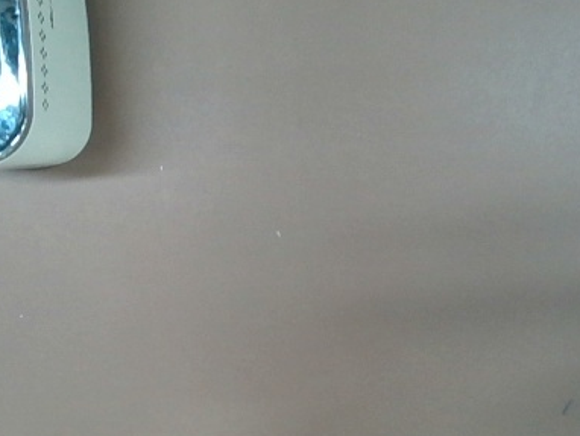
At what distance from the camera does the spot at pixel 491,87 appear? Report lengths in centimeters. About 62 cm from the camera.
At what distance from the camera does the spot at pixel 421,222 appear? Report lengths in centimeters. About 63 cm from the camera.
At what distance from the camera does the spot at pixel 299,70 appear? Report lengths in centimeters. About 61 cm from the camera.
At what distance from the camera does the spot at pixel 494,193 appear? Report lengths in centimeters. About 62 cm from the camera.
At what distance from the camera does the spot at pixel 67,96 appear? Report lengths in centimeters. About 51 cm from the camera.
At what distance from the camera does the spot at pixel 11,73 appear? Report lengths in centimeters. About 43 cm from the camera.
